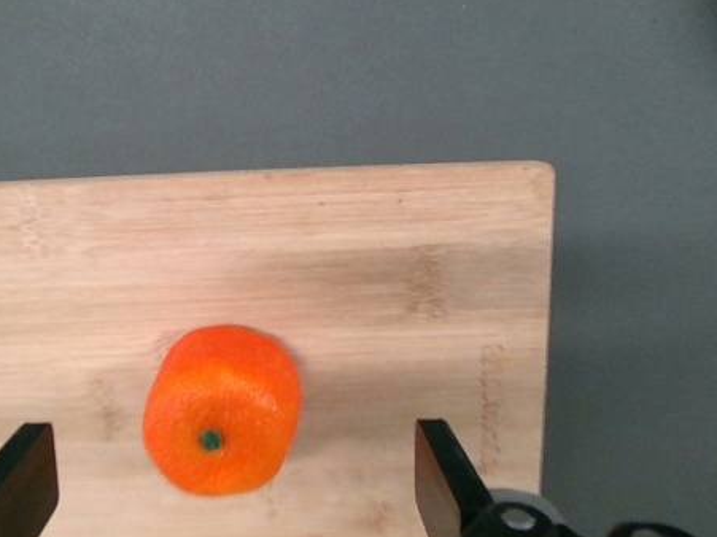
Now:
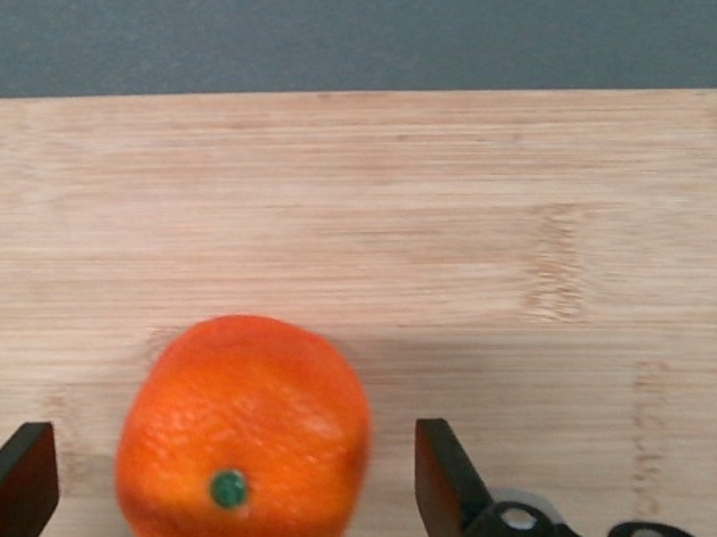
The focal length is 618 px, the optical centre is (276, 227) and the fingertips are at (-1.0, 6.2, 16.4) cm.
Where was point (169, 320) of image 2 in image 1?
[169, 327]
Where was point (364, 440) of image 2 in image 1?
[297, 406]
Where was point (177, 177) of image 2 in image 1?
[170, 233]
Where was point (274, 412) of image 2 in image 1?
[237, 396]
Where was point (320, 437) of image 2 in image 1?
[266, 409]
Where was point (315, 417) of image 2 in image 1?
[262, 397]
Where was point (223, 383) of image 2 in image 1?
[205, 380]
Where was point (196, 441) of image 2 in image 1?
[190, 414]
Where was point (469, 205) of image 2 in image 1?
[368, 247]
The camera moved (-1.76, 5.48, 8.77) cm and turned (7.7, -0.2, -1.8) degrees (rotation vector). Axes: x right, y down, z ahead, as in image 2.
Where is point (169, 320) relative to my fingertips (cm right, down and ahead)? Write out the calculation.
In image 1: (169, 327)
Lens distortion: small
Corrected for the turn = (169, 327) rotated by (-7.7, 0.2, 1.8) degrees = (163, 411)
Disparity in y = 411 − 320 = 91 px
Pixels from centre = 411 − 227 = 184 px
Depth = (focal length × move down − pixels from centre × move ahead) / disparity = (618 × 5.48 − 184 × 8.77) / 91 = (3386.64 − 1613.68) / 91 = 1772.96 / 91 = 19.5 cm
Right of the camera = (x − centre x) × depth / focal length = (169 − 276) × 19.5 / 618 = -3.4 cm
Down from the camera = (y − centre y) × depth / focal length = (320 − 227) × 19.5 / 618 = 2.9 cm
Offset = (right, down, depth) − fingertips = (-3.4, 2.9, 19.5) − (-1.0, 6.2, 16.4) = (-2.4, -3.3, 3.1) cm
If I closed now, would that point be between the fingertips? no
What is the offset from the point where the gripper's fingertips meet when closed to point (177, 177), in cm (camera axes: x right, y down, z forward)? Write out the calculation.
In image 1: (170, 233)
Lens distortion: small
Corrected for the turn = (170, 233) rotated by (-7.7, 0.2, 1.8) degrees = (170, 313)
Disparity in y = 313 − 177 = 136 px
Pixels from centre = 313 − 227 = 86 px
Depth = (focal length × move down − pixels from centre × move ahead) / disparity = (618 × 5.48 − 86 × 8.77) / 136 = (3386.64 − 754.22) / 136 = 2632.42 / 136 = 19.4 cm
Right of the camera = (x − centre x) × depth / focal length = (177 − 276) × 19.4 / 618 = -3.1 cm
Down from the camera = (y − centre y) × depth / focal length = (177 − 227) × 19.4 / 618 = -1.6 cm
Offset = (right, down, depth) − fingertips = (-3.1, -1.6, 19.4) − (-1.0, 6.2, 16.4) = (-2.1, -7.8, 3.0) cm
If I closed now, would that point be between the fingertips? no
